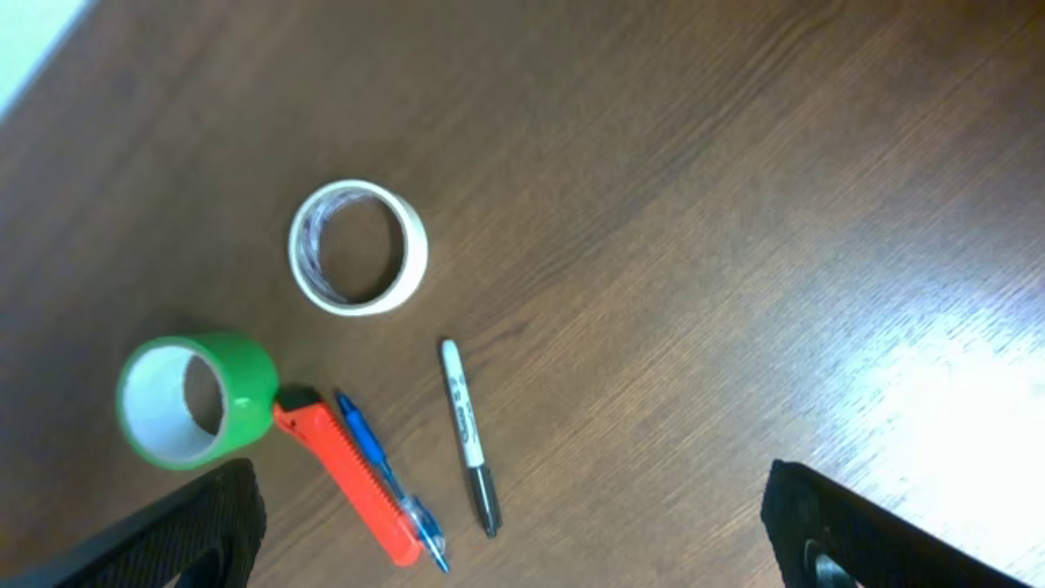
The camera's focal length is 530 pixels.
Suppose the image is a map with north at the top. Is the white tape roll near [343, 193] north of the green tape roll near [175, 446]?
yes
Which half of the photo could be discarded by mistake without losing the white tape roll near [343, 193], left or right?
right
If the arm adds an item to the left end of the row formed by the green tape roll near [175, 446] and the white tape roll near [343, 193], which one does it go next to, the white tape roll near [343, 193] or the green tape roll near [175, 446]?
the green tape roll
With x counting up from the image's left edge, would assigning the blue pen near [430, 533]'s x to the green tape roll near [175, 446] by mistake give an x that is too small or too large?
too large
